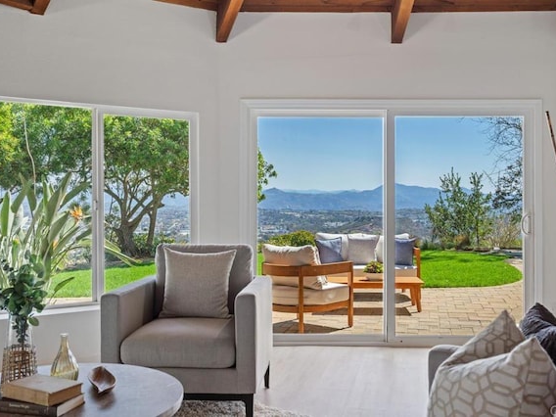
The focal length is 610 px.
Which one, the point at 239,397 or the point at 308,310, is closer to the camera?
the point at 239,397

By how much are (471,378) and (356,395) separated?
2.17m

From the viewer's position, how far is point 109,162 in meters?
4.60

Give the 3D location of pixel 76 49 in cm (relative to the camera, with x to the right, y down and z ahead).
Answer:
(-142, -112, 433)

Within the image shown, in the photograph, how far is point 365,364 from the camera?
4318 millimetres

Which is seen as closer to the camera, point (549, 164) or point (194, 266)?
point (194, 266)

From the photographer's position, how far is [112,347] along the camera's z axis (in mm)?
3127

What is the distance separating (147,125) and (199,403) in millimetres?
2257

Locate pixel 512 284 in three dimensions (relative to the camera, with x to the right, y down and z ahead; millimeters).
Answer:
(1898, 614, 4924)

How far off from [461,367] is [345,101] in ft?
11.4

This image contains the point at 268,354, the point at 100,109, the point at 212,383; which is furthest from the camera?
the point at 100,109

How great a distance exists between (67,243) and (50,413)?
2552 mm

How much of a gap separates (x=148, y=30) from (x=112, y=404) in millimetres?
3216

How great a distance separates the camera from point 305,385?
3.81 metres

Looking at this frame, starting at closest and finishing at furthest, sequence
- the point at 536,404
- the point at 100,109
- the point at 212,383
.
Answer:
1. the point at 536,404
2. the point at 212,383
3. the point at 100,109

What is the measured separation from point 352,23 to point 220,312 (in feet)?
8.56

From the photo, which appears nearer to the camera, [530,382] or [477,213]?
[530,382]

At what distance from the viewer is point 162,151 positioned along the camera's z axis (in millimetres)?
4799

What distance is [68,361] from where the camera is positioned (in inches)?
92.2

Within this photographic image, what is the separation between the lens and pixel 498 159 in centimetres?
495

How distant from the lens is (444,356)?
2050 millimetres

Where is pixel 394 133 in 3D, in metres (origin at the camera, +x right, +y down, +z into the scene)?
(0.95, -0.61, 4.95)

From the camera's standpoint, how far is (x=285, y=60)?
191 inches
